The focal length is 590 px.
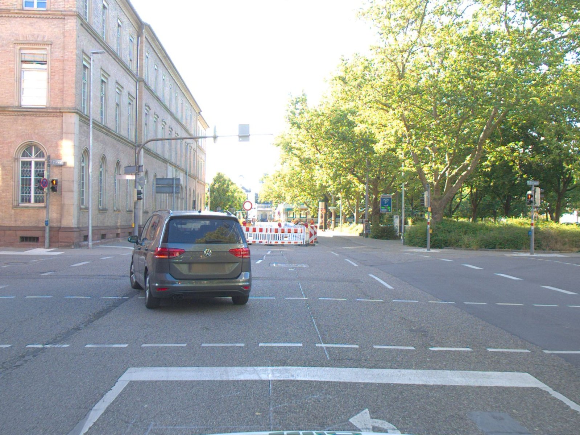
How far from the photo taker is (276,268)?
1725 centimetres

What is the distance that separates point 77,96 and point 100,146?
438cm

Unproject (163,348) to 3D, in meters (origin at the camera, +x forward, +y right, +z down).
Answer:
(6.89, -1.49, 1.47)

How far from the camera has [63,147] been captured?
26304 mm

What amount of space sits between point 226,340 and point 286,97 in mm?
48370

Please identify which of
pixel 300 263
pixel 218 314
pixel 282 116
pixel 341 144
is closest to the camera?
pixel 218 314

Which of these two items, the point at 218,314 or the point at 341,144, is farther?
the point at 341,144

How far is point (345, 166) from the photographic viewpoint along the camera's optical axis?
5011 centimetres

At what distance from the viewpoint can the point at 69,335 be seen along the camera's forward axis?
7.68 m

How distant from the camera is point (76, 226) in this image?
2653cm

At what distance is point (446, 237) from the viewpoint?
33.4m

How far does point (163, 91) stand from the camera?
46664 mm

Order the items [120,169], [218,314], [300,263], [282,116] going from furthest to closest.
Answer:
[282,116], [120,169], [300,263], [218,314]

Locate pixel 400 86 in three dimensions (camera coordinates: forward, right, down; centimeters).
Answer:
(3114, 587, -664)

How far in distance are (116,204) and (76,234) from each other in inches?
338

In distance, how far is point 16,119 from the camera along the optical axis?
26309 millimetres

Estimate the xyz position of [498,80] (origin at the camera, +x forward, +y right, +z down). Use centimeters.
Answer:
(2730, 972, -607)

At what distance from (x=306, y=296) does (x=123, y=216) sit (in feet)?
87.0

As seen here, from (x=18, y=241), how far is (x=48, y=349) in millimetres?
21569

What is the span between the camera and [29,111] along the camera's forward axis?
85.9 feet

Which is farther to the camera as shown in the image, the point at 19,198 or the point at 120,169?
the point at 120,169

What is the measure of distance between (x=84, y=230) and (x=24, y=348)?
21.8 meters

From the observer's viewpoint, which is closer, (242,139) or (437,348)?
(437,348)
